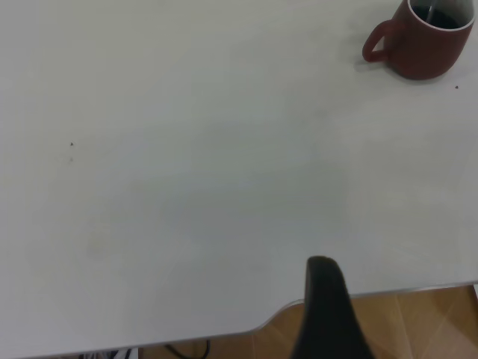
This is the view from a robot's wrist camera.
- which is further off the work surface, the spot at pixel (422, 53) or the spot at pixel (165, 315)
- the spot at pixel (422, 53)
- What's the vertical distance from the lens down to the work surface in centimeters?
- approx. 47.4 cm
